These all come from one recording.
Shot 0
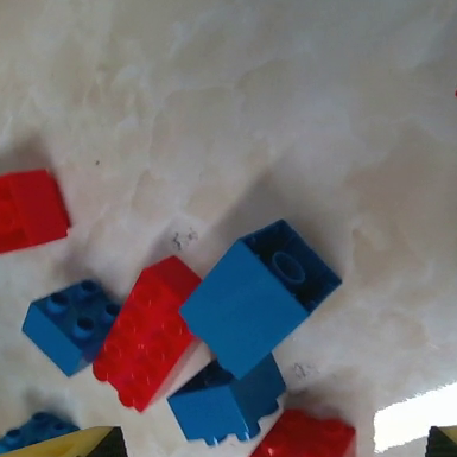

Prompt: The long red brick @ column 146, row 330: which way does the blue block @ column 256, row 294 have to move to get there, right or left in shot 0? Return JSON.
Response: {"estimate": "left"}

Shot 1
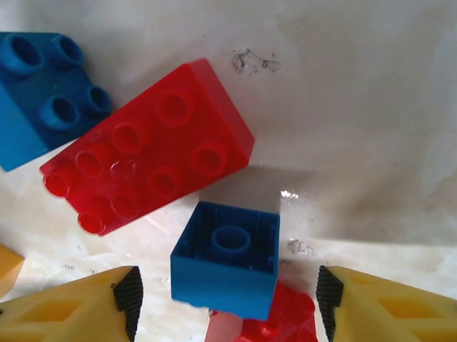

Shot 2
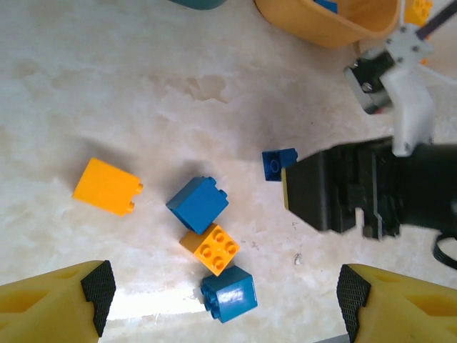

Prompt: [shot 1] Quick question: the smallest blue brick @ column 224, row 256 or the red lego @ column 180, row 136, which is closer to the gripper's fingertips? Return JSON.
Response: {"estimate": "smallest blue brick"}

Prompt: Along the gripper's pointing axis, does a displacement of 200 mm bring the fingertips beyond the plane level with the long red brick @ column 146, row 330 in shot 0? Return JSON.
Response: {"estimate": true}

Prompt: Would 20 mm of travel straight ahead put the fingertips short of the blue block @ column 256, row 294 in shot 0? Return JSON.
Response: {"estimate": true}

